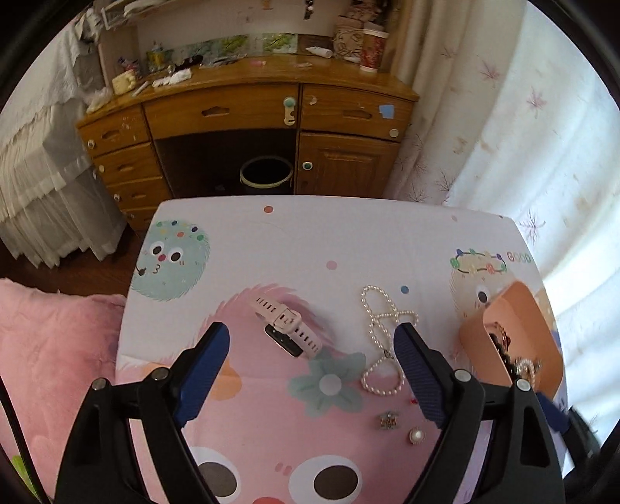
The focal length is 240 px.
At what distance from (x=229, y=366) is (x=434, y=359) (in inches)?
7.30

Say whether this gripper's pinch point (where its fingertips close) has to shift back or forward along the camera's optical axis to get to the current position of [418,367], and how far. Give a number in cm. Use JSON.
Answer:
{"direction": "back", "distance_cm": 4.8}

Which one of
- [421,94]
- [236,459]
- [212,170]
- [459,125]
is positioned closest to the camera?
[236,459]

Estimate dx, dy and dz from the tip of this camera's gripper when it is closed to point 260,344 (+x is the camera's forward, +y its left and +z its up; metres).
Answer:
(0.086, 0.046, -0.043)

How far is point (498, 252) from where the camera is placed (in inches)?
12.05

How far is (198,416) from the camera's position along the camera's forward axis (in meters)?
0.172

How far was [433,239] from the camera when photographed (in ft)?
1.001

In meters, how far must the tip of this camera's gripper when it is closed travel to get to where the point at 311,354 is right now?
0.062

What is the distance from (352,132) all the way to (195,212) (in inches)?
21.88

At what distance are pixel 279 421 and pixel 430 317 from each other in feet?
0.640

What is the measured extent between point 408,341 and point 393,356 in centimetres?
14.2

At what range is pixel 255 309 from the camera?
190mm

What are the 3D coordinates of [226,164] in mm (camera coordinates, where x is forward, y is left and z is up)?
(1089, 420, 502)

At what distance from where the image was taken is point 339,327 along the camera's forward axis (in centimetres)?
23.2

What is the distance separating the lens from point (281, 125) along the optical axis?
615 millimetres

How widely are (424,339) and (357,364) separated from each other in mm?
83

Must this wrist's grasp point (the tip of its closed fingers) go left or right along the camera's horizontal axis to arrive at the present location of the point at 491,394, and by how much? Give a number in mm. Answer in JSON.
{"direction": "right", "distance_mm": 66}

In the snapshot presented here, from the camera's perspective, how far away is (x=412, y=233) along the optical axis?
30.5 centimetres

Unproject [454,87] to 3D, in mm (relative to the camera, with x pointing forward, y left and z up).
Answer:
(375, -353, 424)

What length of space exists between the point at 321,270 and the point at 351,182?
0.637 meters

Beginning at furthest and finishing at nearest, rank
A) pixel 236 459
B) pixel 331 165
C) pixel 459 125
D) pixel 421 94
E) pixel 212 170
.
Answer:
pixel 212 170 > pixel 331 165 > pixel 421 94 > pixel 459 125 > pixel 236 459

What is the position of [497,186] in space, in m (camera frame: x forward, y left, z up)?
(0.373, -0.405, 0.164)

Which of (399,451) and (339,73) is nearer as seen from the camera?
(399,451)

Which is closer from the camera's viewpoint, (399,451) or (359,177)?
(399,451)

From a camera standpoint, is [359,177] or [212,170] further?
[212,170]

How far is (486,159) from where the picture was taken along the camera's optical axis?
342 mm

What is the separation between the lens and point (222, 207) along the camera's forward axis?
304 mm
